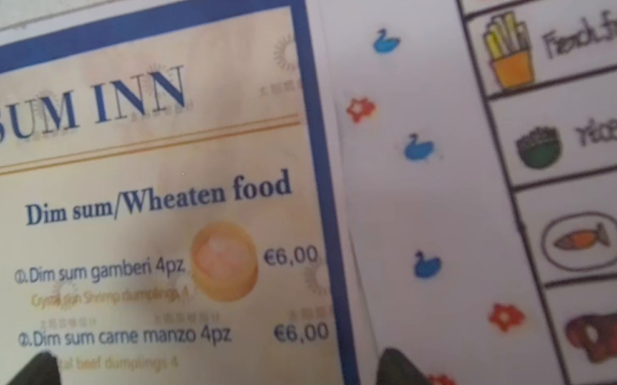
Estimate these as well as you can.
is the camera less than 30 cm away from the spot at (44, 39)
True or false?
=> true
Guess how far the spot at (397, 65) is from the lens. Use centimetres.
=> ~11.1 cm
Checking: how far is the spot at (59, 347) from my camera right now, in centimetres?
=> ~12.2 cm
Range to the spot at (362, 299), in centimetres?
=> ~11.6 cm
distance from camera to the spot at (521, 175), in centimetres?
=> ~11.1 cm
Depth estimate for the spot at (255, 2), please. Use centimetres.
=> ~11.1 cm
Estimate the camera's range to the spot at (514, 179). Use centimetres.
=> ~11.1 cm
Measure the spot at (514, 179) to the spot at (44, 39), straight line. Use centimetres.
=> ~13.7 cm
